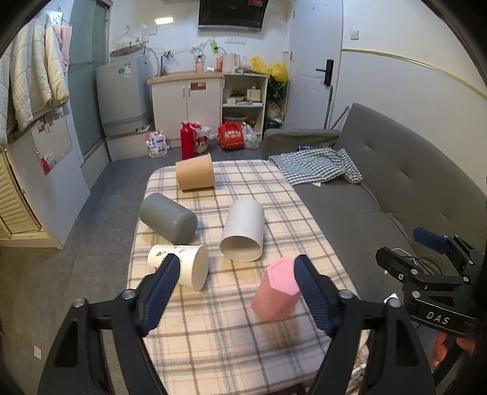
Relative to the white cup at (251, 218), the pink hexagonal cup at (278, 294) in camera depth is closer.
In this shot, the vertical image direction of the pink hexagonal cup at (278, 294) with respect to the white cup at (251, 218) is down.
